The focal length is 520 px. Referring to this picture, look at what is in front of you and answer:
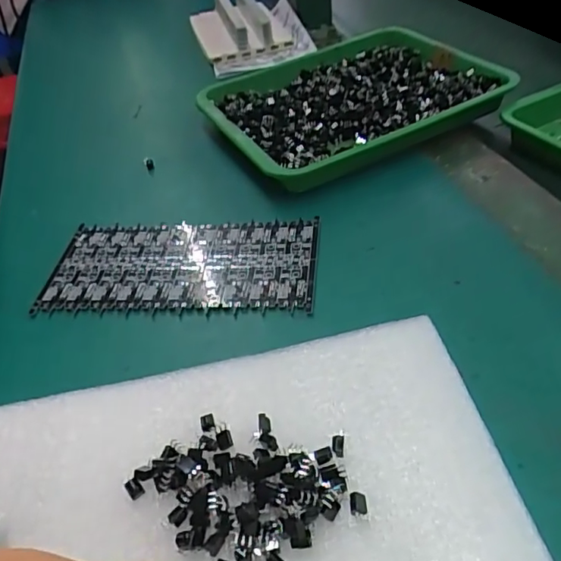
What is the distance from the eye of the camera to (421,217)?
12.87 inches

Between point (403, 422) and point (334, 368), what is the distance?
0.131ft

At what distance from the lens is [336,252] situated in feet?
1.036

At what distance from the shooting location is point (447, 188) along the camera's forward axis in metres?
0.347

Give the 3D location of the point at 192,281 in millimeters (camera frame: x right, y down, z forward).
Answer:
(-52, 1, 306)

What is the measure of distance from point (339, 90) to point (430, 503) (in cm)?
33.2

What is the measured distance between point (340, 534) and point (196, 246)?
0.633ft

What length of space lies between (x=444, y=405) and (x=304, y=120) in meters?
0.266

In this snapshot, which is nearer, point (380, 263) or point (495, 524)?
point (495, 524)

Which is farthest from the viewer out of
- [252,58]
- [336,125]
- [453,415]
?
[252,58]

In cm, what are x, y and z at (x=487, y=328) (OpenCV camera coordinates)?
(10.3, 2.4, 26.1)

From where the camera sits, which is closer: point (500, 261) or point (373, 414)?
point (373, 414)

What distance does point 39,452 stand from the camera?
0.752 ft

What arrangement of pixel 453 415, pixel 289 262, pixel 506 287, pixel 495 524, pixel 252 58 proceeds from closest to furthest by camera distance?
1. pixel 495 524
2. pixel 453 415
3. pixel 506 287
4. pixel 289 262
5. pixel 252 58

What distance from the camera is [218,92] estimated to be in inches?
17.50

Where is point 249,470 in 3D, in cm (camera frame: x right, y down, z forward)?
(-1.2, 7.4, 20.3)

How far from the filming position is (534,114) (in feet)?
1.321

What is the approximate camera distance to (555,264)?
28.7 cm

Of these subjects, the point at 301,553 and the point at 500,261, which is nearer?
the point at 301,553

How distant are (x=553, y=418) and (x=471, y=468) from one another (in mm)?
50

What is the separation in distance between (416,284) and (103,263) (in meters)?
0.190

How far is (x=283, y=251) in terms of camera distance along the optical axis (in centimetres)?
31.6

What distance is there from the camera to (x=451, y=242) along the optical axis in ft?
0.998
